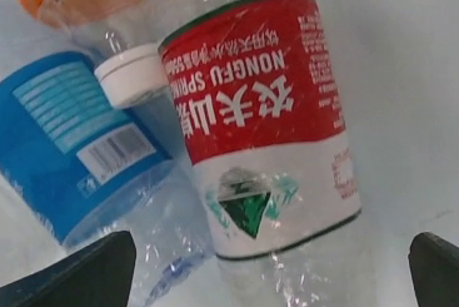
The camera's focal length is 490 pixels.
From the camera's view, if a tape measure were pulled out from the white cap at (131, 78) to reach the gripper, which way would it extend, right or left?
Right.

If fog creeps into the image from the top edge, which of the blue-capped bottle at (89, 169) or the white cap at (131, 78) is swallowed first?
The white cap.

